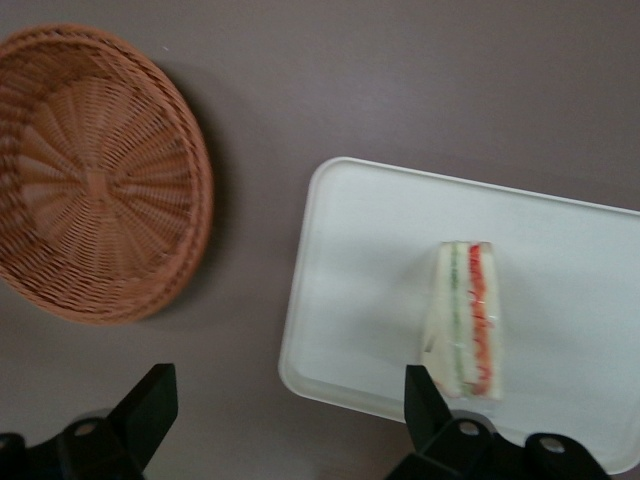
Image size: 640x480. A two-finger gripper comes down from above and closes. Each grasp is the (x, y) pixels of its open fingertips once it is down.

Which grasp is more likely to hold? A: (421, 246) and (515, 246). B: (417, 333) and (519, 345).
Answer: B

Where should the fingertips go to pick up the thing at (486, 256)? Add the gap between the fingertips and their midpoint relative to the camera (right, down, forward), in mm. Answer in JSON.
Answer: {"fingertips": [[418, 330], [518, 345]], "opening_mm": 84, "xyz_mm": [126, 80, 335]}

